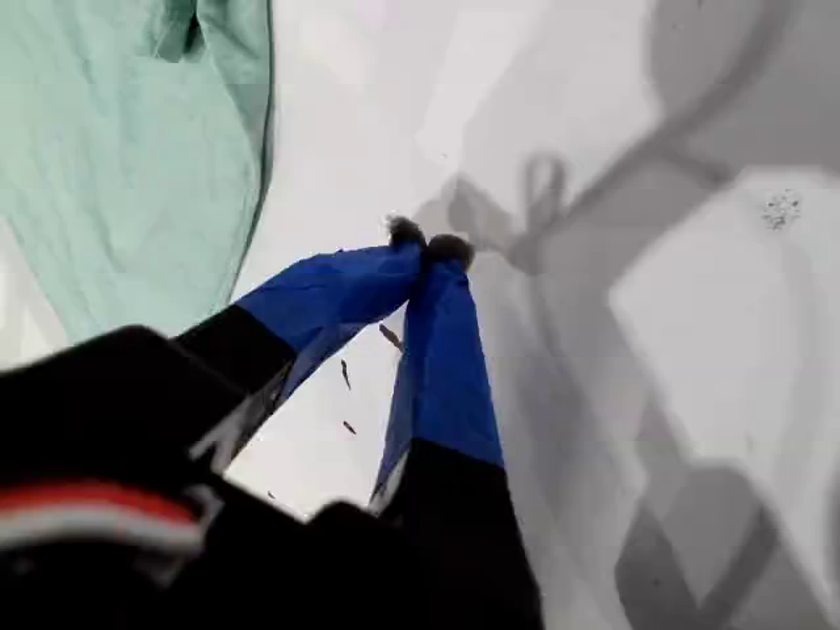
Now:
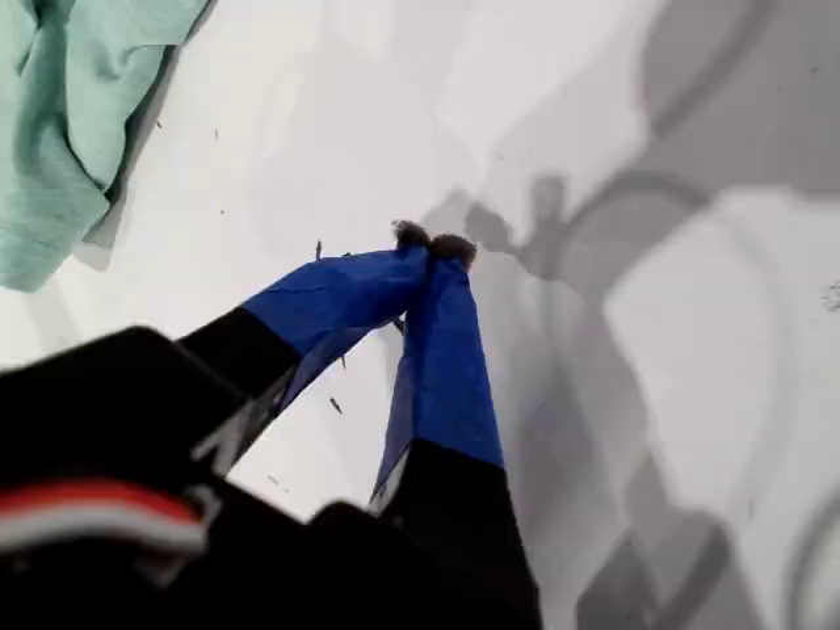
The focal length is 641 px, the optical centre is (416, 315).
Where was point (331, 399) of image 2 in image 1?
[344, 422]
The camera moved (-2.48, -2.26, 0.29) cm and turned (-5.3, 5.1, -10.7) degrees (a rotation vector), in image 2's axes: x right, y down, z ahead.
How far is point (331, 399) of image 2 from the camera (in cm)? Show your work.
In image 1: (344, 422)
Lens distortion: small
Without the rotation = (344, 422) rotated by (5.3, -5.1, 10.7) degrees = (273, 343)
Parallax in x = 273 − 331 = -58 px
Pixels from centre = 273 − 416 = -143 px
Depth = (focal length × move right − pixels from centre × move ahead) / parallax = (641 × (-2.48) − (-143) × 0.29) / (-58) = (-1589.68 − (-41.47)) / (-58) = -1548.21 / (-58) = 26.7 cm
